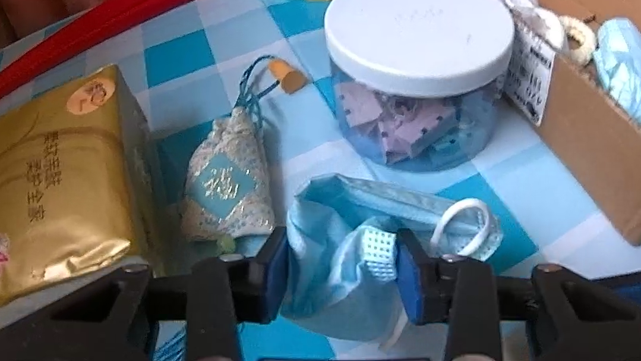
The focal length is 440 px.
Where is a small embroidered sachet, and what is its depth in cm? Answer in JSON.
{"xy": [224, 180], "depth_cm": 21.9}
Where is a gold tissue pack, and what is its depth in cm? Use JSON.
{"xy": [52, 180], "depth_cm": 17.2}
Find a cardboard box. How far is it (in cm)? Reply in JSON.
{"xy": [616, 150], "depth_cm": 18.4}
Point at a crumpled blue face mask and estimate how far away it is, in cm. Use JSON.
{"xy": [349, 239], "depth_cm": 14.0}
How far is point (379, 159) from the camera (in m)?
0.242
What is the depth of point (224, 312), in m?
0.079
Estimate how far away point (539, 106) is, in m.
0.236
